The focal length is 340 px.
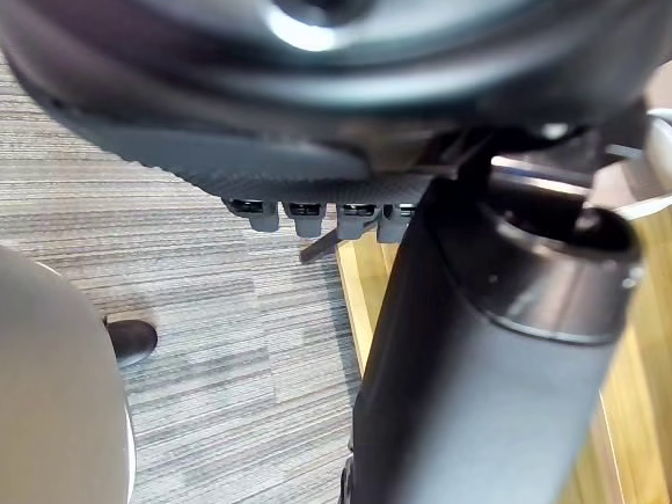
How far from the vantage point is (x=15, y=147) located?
48.6 cm

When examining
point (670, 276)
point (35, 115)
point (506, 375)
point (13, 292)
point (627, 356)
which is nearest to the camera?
point (506, 375)

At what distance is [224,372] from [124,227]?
0.887 ft

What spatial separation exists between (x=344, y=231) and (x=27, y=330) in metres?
0.171

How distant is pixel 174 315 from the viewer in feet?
1.761

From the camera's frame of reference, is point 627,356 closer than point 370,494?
No

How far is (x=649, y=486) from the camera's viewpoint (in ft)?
0.881

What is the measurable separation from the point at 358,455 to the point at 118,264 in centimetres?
56.1

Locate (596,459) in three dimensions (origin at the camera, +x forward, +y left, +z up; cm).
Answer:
(26.4, -21.0, -16.7)

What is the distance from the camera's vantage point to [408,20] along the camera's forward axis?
0.039m

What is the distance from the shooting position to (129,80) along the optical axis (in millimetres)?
44

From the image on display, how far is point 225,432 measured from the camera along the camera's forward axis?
538mm

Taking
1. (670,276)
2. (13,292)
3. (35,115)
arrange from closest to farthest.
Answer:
(13,292) → (670,276) → (35,115)

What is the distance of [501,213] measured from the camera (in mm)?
44

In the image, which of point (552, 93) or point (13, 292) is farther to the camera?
point (13, 292)

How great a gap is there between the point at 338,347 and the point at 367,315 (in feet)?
0.419

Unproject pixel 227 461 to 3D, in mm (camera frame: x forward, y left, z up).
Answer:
(531, 173, -333)

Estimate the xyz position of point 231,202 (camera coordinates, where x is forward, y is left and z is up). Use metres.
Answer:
(0.092, 0.027, 0.013)

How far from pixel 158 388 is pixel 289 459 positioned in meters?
0.249

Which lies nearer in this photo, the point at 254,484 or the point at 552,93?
the point at 552,93

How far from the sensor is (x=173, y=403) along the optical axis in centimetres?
51.4

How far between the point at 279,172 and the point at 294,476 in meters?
0.656

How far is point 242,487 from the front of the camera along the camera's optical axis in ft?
1.751
